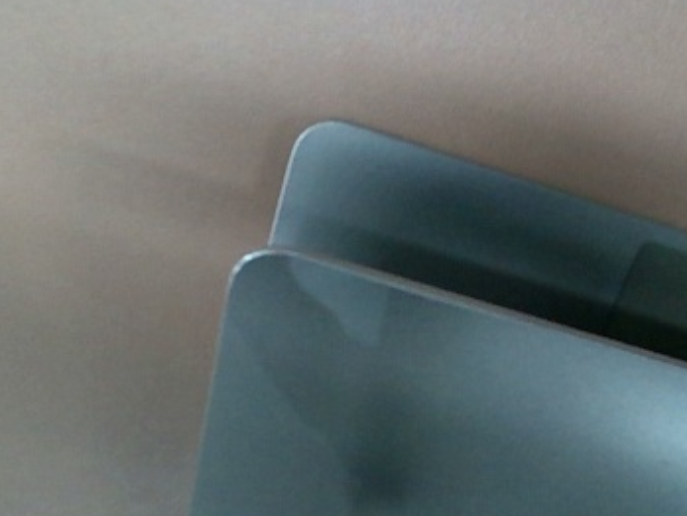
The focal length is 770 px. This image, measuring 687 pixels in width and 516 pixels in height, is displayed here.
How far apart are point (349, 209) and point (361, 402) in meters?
0.050

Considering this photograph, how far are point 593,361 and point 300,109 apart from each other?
8.7cm

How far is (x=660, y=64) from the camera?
16.9 centimetres

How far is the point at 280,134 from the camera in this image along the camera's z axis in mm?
182

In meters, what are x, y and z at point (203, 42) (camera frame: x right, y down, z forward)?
(-0.031, -0.047, 0.177)

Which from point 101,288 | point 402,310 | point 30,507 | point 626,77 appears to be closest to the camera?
point 402,310

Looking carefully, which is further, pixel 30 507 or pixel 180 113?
pixel 30 507

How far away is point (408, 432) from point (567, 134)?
0.078 metres

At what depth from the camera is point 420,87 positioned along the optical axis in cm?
17.6

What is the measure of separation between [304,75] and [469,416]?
0.277ft

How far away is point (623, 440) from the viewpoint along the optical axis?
15.1 cm

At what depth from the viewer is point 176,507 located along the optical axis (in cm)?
21.9

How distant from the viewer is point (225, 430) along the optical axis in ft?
0.529

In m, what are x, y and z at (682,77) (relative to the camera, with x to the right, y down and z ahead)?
(0.076, -0.040, 0.169)

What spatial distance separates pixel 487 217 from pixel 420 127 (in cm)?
2.6

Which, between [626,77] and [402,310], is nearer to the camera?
[402,310]

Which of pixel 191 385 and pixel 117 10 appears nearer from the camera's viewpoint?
pixel 117 10

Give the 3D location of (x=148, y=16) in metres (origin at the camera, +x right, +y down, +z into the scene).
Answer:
(-0.042, -0.052, 0.176)

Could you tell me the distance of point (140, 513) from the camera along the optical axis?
221 mm

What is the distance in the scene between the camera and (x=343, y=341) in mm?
150

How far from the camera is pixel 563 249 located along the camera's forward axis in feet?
0.595

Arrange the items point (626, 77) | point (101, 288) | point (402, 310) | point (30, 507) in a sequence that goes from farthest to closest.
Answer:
point (30, 507)
point (101, 288)
point (626, 77)
point (402, 310)
